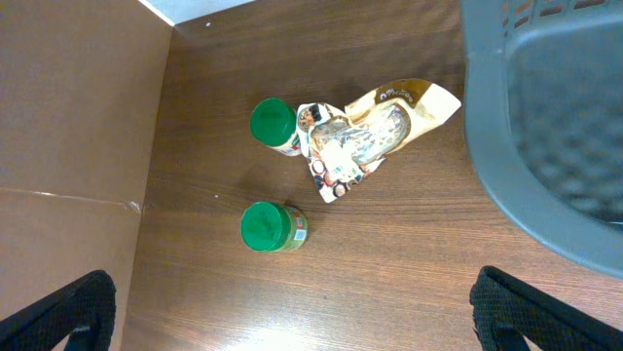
Longest side of the green-lidded jar at (274, 225) — how long in millimeters? -> 93
How wide is the green-lidded jar at (274, 225) from the gripper's point of view in millimeters? -> 61
Depth to the green-lidded jar at (274, 225), please. I need it in millimeters. -> 410
